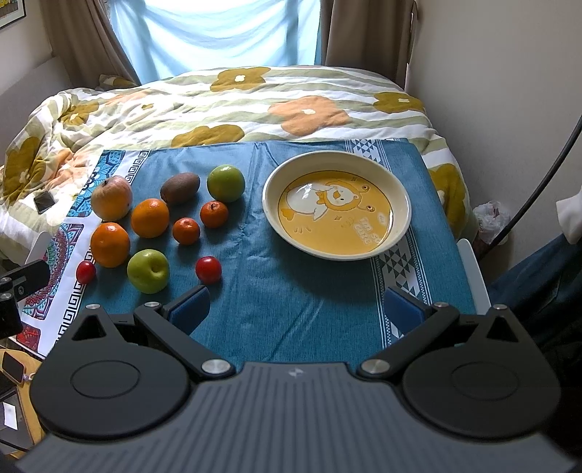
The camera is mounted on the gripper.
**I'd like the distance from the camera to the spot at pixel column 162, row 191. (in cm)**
38.0 cm from the camera.

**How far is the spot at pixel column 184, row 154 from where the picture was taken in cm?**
Approximately 48.6 cm.

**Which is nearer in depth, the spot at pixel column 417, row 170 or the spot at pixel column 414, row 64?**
It looks like the spot at pixel column 417, row 170 is nearer.

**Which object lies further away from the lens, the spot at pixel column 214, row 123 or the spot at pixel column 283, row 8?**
The spot at pixel column 283, row 8 is the farther one.

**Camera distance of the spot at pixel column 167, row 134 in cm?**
It's about 89.6 cm away.

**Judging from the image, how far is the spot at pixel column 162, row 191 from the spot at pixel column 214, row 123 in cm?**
60.2 cm

